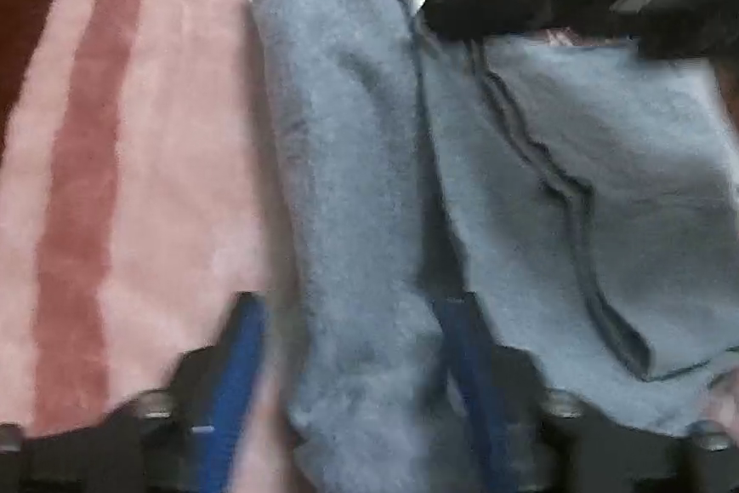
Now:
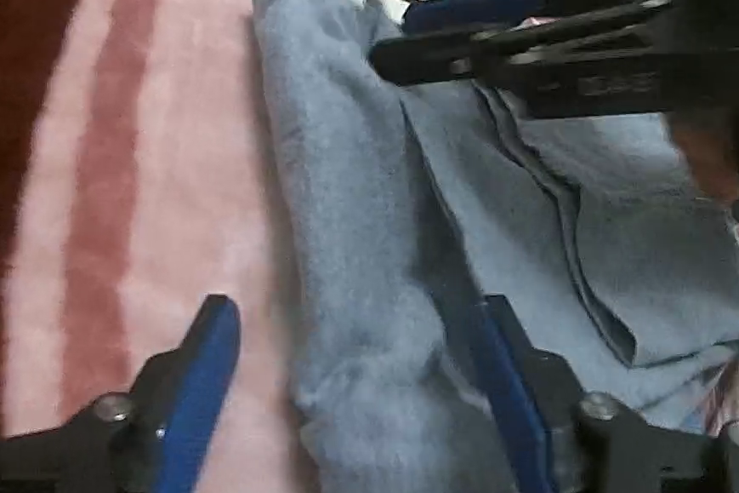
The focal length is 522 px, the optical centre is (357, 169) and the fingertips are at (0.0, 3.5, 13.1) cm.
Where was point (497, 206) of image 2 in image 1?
[504, 209]
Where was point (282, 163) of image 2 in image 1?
[284, 159]
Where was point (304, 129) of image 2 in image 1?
[309, 122]
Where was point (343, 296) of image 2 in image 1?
[345, 308]
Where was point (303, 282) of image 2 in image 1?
[303, 291]
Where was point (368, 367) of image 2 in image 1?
[371, 386]
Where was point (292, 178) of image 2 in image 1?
[294, 175]
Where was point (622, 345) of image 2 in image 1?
[637, 356]
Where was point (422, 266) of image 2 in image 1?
[425, 273]
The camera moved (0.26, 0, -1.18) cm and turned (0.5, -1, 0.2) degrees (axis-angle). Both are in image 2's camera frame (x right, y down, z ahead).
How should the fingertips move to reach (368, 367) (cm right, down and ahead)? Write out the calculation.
In image 1: (371, 386)
Lens distortion: too large to triangulate
Estimated depth ≈ 12.1 cm
Right of the camera ≈ 0.3 cm
Down from the camera ≈ 4.8 cm
From the fingertips = (right, down, depth) - fingertips = (0.3, 4.8, 12.1) - (0.0, 3.5, 13.1) = (0.3, 1.3, -1.0) cm
If I closed now, would that point be between the fingertips? maybe
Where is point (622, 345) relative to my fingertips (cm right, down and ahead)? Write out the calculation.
In image 1: (637, 356)
Lens distortion: too large to triangulate
Estimated depth ≈ 15.6 cm
Right of the camera ≈ 9.1 cm
Down from the camera ≈ 6.1 cm
From the fingertips = (right, down, depth) - fingertips = (9.1, 6.1, 15.6) - (0.0, 3.5, 13.1) = (9.1, 2.6, 2.5) cm
If I closed now, would that point be between the fingertips? no
